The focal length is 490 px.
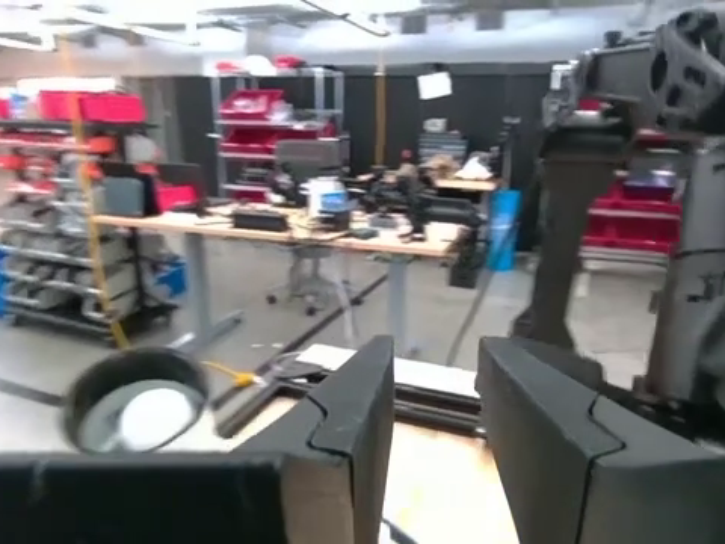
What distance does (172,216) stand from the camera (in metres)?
2.514

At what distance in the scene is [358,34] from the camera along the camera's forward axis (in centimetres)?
477.9

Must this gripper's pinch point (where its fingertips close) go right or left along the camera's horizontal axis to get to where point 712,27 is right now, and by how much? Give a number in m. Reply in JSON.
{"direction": "right", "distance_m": 0.139}

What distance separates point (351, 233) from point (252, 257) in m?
2.649

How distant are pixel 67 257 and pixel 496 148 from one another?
138.15 inches

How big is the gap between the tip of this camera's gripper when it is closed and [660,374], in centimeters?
14.1

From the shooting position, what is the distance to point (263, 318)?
10.838ft

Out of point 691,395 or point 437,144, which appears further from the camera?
point 437,144

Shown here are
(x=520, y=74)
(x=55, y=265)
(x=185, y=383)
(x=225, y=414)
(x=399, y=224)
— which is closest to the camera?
(x=185, y=383)

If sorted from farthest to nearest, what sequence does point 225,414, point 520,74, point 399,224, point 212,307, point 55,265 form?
1. point 520,74
2. point 212,307
3. point 55,265
4. point 399,224
5. point 225,414

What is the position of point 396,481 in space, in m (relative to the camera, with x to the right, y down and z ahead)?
(0.040, 0.245, 0.567)

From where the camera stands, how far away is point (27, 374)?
2580 millimetres

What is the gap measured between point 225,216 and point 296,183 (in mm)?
458

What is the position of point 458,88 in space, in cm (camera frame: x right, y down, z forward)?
(90.3, -172.1, 453.8)

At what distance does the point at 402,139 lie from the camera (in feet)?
15.585

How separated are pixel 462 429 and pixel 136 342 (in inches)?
106.24

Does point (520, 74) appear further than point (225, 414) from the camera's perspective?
Yes

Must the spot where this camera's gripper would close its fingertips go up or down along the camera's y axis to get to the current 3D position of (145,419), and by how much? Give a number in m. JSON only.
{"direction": "down", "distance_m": 0.098}

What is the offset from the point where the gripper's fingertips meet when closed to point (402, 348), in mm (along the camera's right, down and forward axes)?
(214, 415, 2672)

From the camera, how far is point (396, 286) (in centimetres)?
257.1

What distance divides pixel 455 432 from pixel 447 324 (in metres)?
2.564

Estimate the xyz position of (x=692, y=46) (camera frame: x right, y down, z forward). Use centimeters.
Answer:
(14.6, -10.0, 20.6)

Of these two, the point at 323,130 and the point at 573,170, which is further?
the point at 323,130

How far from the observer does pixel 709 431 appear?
0.184 meters

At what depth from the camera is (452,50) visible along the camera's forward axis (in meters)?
4.548

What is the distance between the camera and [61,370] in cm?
261.1

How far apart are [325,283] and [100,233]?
4.724 ft
